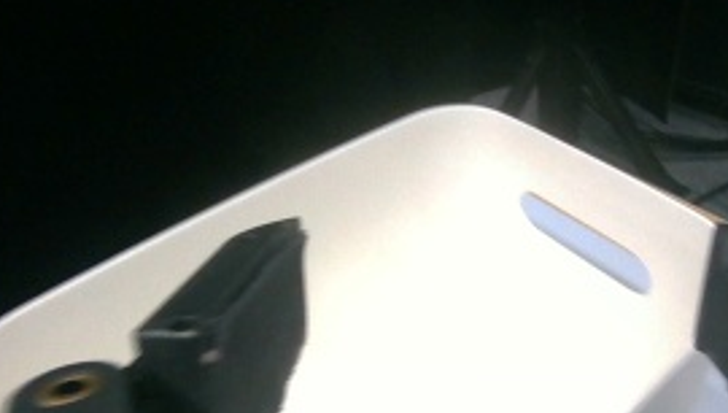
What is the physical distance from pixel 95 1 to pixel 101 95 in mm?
163

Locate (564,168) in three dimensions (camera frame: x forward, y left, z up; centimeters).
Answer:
(26.5, -9.4, 1.8)

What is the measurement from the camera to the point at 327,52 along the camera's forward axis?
1.280 metres

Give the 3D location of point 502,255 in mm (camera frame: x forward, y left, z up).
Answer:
(329, -80, -28)

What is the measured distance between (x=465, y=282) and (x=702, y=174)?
1249 millimetres

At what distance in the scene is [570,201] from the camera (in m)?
0.269

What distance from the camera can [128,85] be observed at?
3.703 ft

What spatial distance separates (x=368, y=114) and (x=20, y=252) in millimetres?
751

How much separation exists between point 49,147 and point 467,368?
39.73 inches

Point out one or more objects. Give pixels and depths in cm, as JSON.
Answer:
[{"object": "bin", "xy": [413, 141], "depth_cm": 30.3}]

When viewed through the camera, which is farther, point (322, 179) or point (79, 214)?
point (79, 214)

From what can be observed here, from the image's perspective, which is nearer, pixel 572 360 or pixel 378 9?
pixel 572 360

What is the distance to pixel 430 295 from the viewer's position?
1.200 ft

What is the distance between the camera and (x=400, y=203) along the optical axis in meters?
0.321

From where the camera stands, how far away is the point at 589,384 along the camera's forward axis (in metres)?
0.303

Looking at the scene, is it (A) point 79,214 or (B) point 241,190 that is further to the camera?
(B) point 241,190

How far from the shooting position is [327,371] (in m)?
0.346

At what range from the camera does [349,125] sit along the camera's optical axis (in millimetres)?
1396
